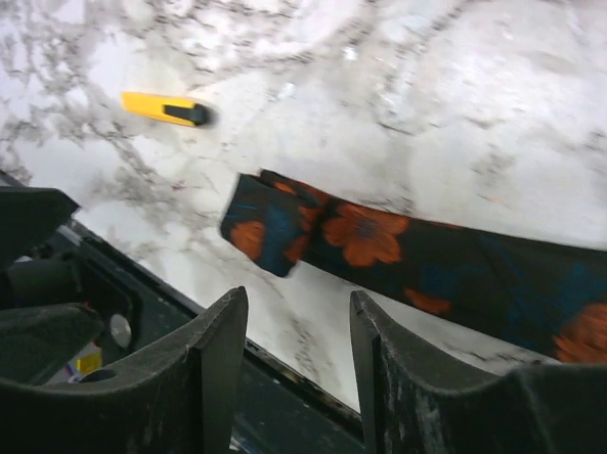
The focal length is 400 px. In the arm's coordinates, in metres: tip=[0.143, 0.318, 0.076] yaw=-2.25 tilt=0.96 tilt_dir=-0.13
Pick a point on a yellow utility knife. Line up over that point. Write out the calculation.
Yellow utility knife: pixel (184, 111)
Spot straight below the gripper: (368, 279)
Gap right in the image: about -0.125 m
Gap up in the image: about 0.096 m
Image right, in the arm's axes = (cos(yaw), sin(yaw)) = (cos(-2.25), sin(-2.25)) = (-0.628, -0.778)
Image up, in the arm's axes = (-sin(yaw), cos(yaw)) = (0.778, -0.628)
Move = gap right * image right + gap up * image up = -0.125 * (-0.628, -0.778) + 0.096 * (0.778, -0.628) = (0.153, 0.037) m
Goal = tip + move = (0.143, 0.318) + (0.153, 0.037) = (0.296, 0.355) m
Distance to move = sqrt(0.153^2 + 0.037^2) = 0.157 m
Lined up before the move (within 0.02 m)? 0.157 >= 0.02, so no
